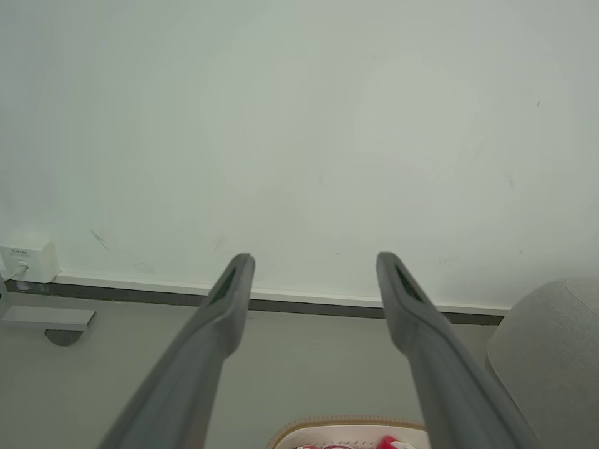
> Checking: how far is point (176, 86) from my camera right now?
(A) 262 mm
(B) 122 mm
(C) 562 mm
C
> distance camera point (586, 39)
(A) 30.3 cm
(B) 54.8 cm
B
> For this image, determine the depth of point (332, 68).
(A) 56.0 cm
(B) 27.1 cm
A
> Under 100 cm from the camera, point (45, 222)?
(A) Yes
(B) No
A
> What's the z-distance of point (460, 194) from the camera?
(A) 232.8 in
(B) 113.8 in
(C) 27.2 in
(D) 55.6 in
C
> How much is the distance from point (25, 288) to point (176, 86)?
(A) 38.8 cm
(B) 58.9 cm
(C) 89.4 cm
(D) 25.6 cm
B
